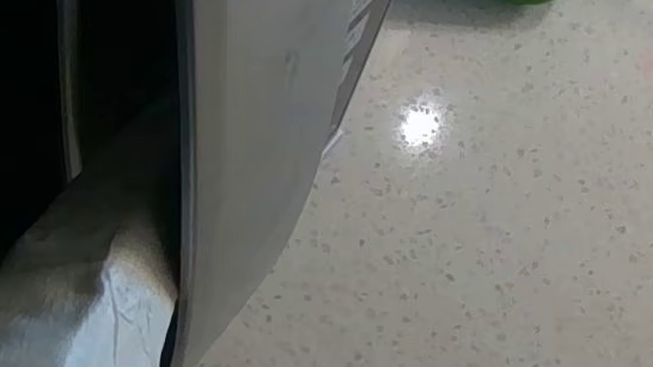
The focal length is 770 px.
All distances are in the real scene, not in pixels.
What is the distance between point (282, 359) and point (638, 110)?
207mm

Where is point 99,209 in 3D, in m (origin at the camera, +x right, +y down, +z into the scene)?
(-0.027, 0.003, 0.098)

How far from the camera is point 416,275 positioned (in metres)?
0.29

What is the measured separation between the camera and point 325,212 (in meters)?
0.29

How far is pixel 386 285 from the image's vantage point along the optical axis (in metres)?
0.28

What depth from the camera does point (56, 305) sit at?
0.09m

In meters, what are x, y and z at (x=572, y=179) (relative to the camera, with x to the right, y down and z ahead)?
(0.108, -0.002, 0.326)

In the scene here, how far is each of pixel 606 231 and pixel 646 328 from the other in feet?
0.14

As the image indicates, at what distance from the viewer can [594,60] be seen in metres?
0.36

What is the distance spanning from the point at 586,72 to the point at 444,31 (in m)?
0.07

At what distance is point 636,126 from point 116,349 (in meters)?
0.31

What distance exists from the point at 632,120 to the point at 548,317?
11.5 cm

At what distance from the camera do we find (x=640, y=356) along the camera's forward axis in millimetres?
296

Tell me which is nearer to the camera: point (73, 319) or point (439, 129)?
point (73, 319)

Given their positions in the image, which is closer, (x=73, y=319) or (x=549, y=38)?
(x=73, y=319)

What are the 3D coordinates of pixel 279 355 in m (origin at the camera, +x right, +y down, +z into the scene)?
(-0.015, 0.058, 0.265)

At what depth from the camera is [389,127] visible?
0.32 m

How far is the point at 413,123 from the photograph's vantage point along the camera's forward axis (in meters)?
0.32

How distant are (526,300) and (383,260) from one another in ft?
0.19

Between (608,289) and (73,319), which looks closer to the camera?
(73,319)

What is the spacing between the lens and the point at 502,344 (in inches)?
11.16
